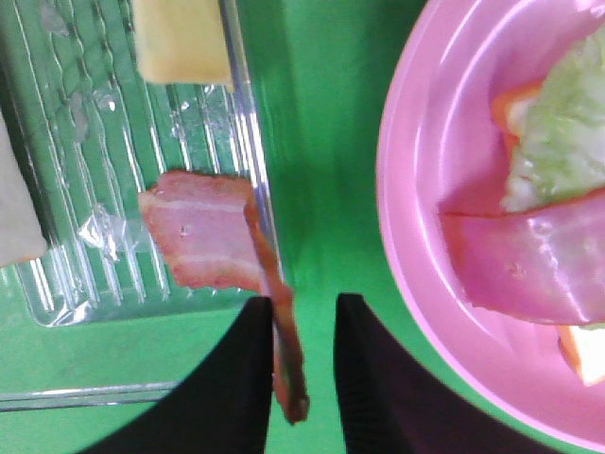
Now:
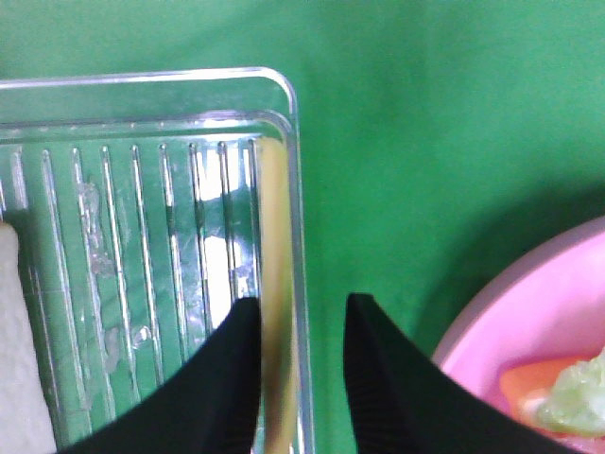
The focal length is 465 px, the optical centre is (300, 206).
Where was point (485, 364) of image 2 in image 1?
[470, 88]
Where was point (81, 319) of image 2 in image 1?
[46, 86]
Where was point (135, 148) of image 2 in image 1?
out of view
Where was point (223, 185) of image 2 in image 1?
out of view
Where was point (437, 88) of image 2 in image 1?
out of view
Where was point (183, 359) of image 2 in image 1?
[151, 124]
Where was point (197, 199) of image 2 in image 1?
out of view
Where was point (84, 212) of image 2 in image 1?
out of view
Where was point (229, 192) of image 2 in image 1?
out of view
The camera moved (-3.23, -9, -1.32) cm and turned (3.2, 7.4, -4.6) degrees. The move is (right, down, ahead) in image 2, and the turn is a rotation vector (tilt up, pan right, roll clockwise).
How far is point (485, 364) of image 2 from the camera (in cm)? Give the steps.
Same point in image 1: (470, 88)
Lens distortion: small
Without the rotation = (470, 88) rotated by (-3.2, -7.4, 4.6) degrees = (410, 130)
Shift in y = 130 - 364 = -234 px
Pixels from centre = 130 - 206 = -76 px
Depth = (focal length · move down - pixels from centre · move ahead) / shift = (465 · (-9) - (-76) · (-1.32)) / (-234) = (-4185 - 100.32) / (-234) = -4285.32 / (-234) = 18.3 cm
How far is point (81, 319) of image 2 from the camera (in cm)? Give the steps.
Same point in image 1: (46, 86)
Lens distortion: small
Without the rotation = (46, 86) rotated by (-3.2, -7.4, 4.6) degrees = (-23, 81)
Shift in y = 81 - 319 = -238 px
Pixels from centre = 81 - 206 = -125 px
Depth = (focal length · move down - pixels from centre · move ahead) / shift = (465 · (-9) - (-125) · (-1.32)) / (-238) = (-4185 - 165) / (-238) = -4350 / (-238) = 18.3 cm
